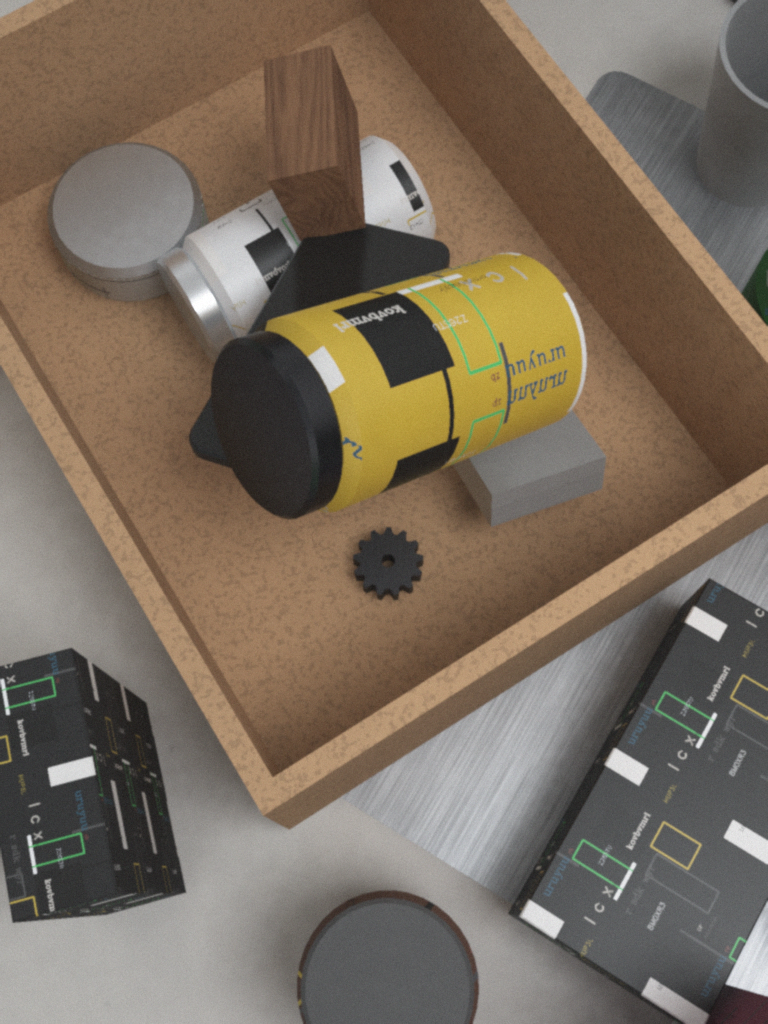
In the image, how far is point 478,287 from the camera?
0.50 metres

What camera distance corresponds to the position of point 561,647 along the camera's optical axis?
58.5 cm

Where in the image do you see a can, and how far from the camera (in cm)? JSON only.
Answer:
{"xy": [123, 218], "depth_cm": 65.7}

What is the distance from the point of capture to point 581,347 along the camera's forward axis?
1.704 feet

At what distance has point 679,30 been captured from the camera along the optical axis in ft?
2.41

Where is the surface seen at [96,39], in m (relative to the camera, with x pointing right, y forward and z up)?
(-0.150, 0.631, 0.247)

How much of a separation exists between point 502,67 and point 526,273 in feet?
0.52

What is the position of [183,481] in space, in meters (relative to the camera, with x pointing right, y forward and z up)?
(-0.108, 0.648, 0.016)

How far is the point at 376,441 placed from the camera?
46.1cm

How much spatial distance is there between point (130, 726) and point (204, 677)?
76 mm

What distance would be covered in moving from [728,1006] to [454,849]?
143 mm

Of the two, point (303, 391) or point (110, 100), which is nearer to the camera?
point (303, 391)

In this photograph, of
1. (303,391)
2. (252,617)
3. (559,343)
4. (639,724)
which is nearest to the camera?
(303,391)

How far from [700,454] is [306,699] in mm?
247

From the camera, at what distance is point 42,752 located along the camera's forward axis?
1.515 feet

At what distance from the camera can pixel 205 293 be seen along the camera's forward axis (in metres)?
0.61

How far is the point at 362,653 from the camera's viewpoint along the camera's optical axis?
619 mm

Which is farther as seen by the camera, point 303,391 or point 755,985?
point 755,985
